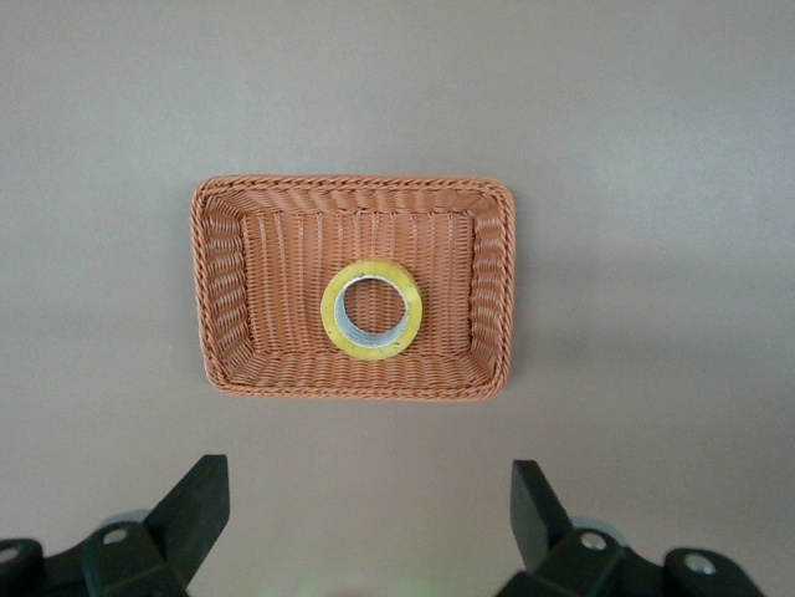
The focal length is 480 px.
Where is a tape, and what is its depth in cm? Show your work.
Position in the image: (363, 345)
Edge pixels: (321, 309), (421, 309)
Span in the image = 421 - 321 = 100 px
Actual span ≈ 11.3 cm
Distance = focal length * actual span / span in the image = 480 * 11.3 / 100 = 54.2 cm
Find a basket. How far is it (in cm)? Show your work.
Position in the image: (275, 236)
Edge pixels: (196, 284), (512, 290)
Span in the image = sqrt((512 - 196)^2 + (290 - 284)^2) = 316 px
Actual span ≈ 34.4 cm
Distance = focal length * actual span / span in the image = 480 * 34.4 / 316 = 52.3 cm
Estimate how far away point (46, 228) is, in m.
0.574
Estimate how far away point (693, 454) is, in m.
0.616
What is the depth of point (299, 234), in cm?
57.0
